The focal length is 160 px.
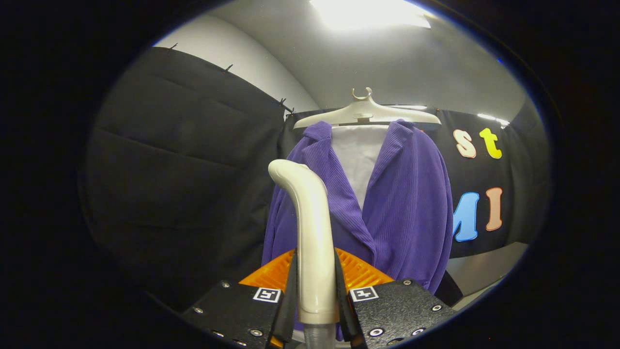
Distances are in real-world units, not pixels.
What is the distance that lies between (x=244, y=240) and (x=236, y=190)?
0.984ft

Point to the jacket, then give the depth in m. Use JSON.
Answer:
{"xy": [411, 203], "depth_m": 0.214}

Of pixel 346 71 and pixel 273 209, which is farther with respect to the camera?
pixel 346 71

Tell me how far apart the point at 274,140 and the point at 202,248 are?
2.909 ft

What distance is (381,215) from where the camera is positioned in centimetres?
23.1

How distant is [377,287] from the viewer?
63 millimetres

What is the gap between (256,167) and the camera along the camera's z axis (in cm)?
87.4

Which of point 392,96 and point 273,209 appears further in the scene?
point 392,96

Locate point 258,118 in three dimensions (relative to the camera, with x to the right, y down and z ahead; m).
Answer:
(-0.369, -0.461, 0.919)

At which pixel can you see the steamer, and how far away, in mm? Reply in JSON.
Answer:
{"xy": [310, 232], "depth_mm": 121}

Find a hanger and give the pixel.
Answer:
(368, 114)

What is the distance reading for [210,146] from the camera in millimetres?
616

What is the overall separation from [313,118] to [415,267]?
43.8cm

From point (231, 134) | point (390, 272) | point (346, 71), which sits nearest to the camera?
point (390, 272)

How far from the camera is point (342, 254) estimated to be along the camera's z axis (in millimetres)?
124

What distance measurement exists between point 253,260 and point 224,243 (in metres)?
0.204

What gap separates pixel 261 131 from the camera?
0.933m

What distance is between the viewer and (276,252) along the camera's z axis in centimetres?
26.8

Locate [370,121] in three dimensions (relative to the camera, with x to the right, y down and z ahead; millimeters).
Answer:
(123, -151, 316)

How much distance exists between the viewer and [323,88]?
2.422 metres
